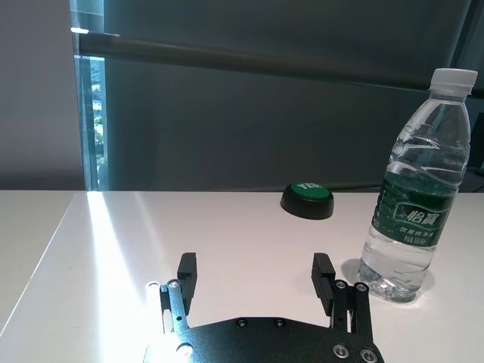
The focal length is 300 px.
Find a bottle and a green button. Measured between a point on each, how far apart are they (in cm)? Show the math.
Bottle: at (426, 168), depth ~ 26.1 cm
Green button: at (311, 190), depth ~ 48.1 cm
Difference across the image ~ 5.5 cm
Depth difference = 48.1 - 26.1 = 22.0 cm
Straight-line distance = sqrt(difference across the image**2 + depth difference**2) = sqrt(5.5**2 + 22.0**2) = 22.7 cm
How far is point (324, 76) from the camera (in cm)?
78.9
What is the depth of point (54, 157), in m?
0.502
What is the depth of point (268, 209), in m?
0.488
